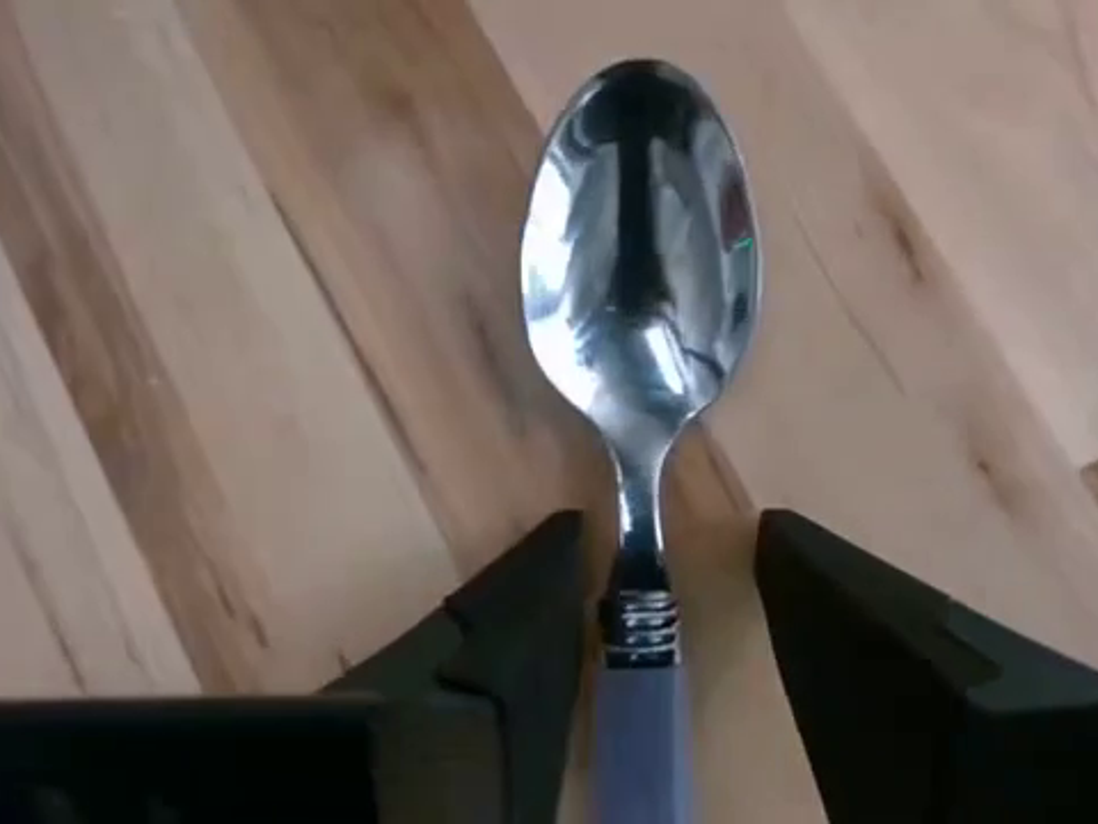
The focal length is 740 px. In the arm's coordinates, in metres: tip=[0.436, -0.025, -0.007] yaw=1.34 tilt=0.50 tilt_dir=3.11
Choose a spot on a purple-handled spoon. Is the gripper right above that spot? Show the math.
Purple-handled spoon: at (639, 230)
Going straight down, the gripper lands at: (687, 537)
Offset right in the picture ≈ -0.007 m
Offset up in the picture ≈ 0.042 m
Picture right, in the arm's axes = (cos(yaw), sin(yaw)) = (cos(1.34), sin(1.34)) = (0.229, 0.973)
Picture up, in the arm's axes = (-sin(yaw), cos(yaw)) = (-0.973, 0.229)
Move = offset right × picture right + offset up × picture up = -0.007 × (0.229, 0.973) + 0.042 × (-0.973, 0.229) = (-0.042, 0.003) m
Goal = tip + move = (0.436, -0.025) + (-0.042, 0.003) = (0.394, -0.022) m
Distance to move = √((-0.042)² + 0.003²) = 0.042 m
Lined up (within 0.02 m)? 0.042 ≥ 0.02, so no
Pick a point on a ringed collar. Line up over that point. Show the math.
Ringed collar: at (639, 619)
Going straight down, the gripper lands at: (687, 537)
Offset right in the picture ≈ -0.007 m
Offset up in the picture ≈ -0.011 m
Picture right, in the arm's axes = (cos(yaw), sin(yaw)) = (cos(1.34), sin(1.34)) = (0.229, 0.973)
Picture up, in the arm's axes = (-sin(yaw), cos(yaw)) = (-0.973, 0.229)
Move = offset right × picture right + offset up × picture up = -0.007 × (0.229, 0.973) + (-0.011) × (-0.973, 0.229) = (0.009, -0.009) m
Goal = tip + move = (0.436, -0.025) + (0.009, -0.009) = (0.445, -0.034) m
Distance to move = √(0.009² + (-0.009)²) = 0.013 m
Lined up before the move (within 0.02 m)? 0.013 < 0.02, so yes
